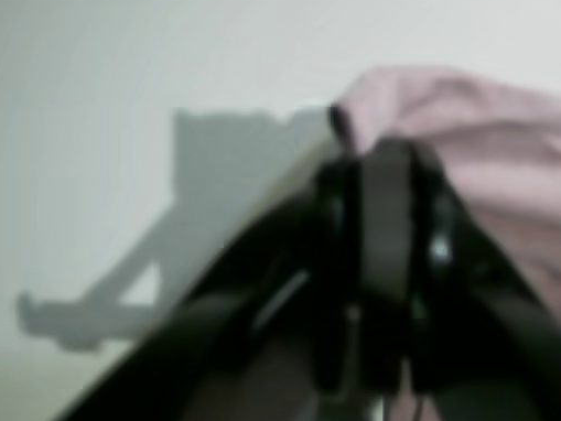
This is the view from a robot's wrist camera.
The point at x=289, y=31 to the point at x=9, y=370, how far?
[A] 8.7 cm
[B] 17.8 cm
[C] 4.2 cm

[B]

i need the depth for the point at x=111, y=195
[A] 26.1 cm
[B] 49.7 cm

[A]

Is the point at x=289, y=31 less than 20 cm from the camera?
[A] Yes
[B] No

[B]

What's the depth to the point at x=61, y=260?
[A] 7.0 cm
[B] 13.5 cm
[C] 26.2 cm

[C]

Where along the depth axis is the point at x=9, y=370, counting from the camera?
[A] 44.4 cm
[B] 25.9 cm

[B]

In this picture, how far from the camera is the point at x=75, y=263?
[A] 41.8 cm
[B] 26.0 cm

[B]

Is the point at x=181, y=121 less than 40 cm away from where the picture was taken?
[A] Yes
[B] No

[A]

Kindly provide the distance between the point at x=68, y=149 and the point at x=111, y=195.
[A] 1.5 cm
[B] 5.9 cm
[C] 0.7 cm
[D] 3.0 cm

[D]

